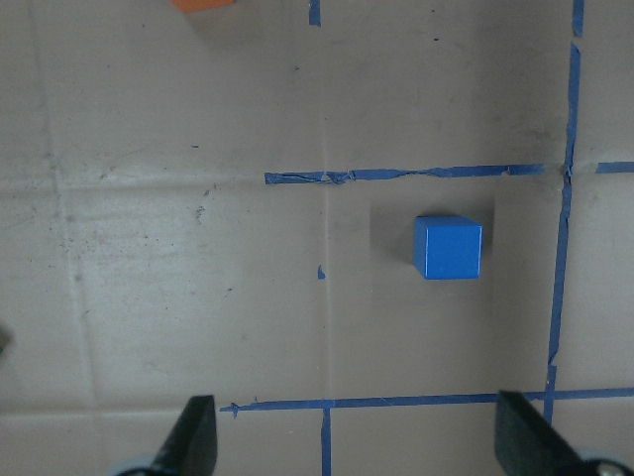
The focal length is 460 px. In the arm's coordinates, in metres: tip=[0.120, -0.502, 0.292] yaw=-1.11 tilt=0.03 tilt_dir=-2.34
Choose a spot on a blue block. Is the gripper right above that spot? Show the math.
Blue block: pixel (448, 242)
Where the gripper would land: (328, 255)
Offset right in the image ≈ 0.103 m
Offset up in the image ≈ 0.017 m
Image right, in the arm's axes = (cos(yaw), sin(yaw)) = (cos(-1.11), sin(-1.11)) = (0.445, -0.896)
Image up, in the arm's axes = (-sin(yaw), cos(yaw)) = (0.896, 0.445)
Move = offset right × image right + offset up × image up = 0.103 × (0.445, -0.896) + 0.017 × (0.896, 0.445) = (0.061, -0.085) m
New position = tip + move = (0.120, -0.502) + (0.061, -0.085) = (0.181, -0.587) m
Length of the move = √(0.061² + (-0.085)²) = 0.105 m
Lined up (within 0.02 m)? 0.105 ≥ 0.02, so no
